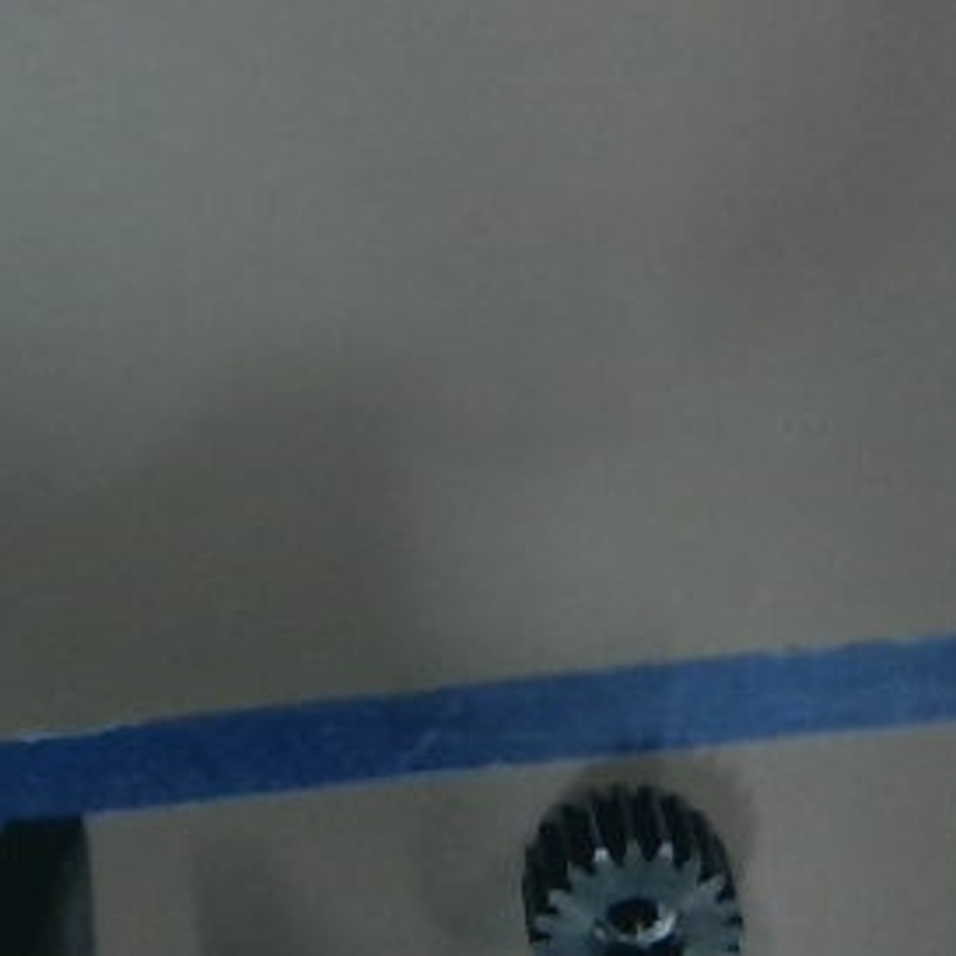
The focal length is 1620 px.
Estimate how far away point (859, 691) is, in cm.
16.8
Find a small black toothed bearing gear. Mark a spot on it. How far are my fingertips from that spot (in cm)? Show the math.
Where the fingertips would meet: at (520, 862), depth ≈ 16.0 cm
Small black toothed bearing gear: at (632, 887), depth ≈ 16.4 cm
Ahead = object depth - fingertip depth = 16.4 - 16.0 = 0.4 cm
Right of the fingertips ≈ 1.2 cm
Down from the fingertips ≈ 0.4 cm
Total distance = √(ahead² + right² + down²) = √(0.4² + 1.2² + 0.4²) = 1.3 cm
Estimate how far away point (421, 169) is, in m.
0.156
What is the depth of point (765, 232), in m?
0.158
